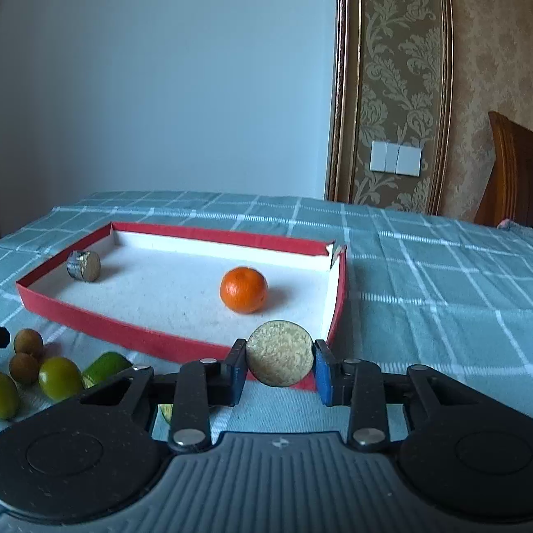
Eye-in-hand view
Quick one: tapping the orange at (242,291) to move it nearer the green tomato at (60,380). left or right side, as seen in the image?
Right

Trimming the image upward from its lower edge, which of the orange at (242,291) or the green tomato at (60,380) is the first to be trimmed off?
The green tomato

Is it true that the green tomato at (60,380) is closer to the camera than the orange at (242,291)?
Yes

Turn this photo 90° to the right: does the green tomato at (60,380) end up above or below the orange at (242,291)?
Above

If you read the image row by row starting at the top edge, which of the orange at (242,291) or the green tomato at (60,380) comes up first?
The orange

